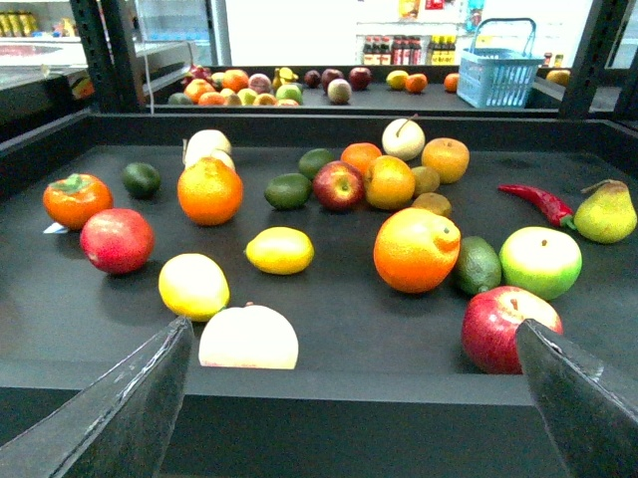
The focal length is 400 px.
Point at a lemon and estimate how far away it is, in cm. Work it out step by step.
Position in the image: (279, 251)
Edges: (244, 251), (314, 251)
Apparent span = 314 - 244 = 70 px
Physical span ~ 8.9 cm
Depth = focal length * physical span / apparent span = 400 * 8.9 / 70 = 50.9 cm
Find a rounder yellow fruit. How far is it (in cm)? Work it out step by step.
Position in the image: (192, 287)
Edges: (167, 306), (220, 266)
Apparent span = sqrt((220 - 167)**2 + (306 - 266)**2) = 66 px
Physical span ~ 6.9 cm
Depth = focal length * physical span / apparent span = 400 * 6.9 / 66 = 41.8 cm
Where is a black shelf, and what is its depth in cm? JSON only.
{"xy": [329, 319], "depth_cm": 43.4}
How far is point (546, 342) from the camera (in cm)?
8.8
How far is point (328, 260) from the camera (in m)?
0.53
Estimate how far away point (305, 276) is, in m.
0.50
